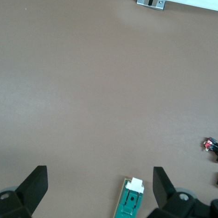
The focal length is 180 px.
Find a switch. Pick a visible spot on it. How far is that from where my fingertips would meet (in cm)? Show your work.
Where the fingertips would meet: at (99, 176), depth ≈ 16.4 cm
Switch: at (131, 202), depth ≈ 38.9 cm
Ahead = object depth - fingertip depth = 38.9 - 16.4 = 22.5 cm
Right of the fingertips ≈ 5.3 cm
Down from the fingertips ≈ 14.2 cm
Distance = √(ahead² + right² + down²) = √(22.5² + 5.3² + 14.2²) = 27.1 cm
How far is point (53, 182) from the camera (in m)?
0.441
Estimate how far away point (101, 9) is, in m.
0.527
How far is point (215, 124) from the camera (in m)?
0.465
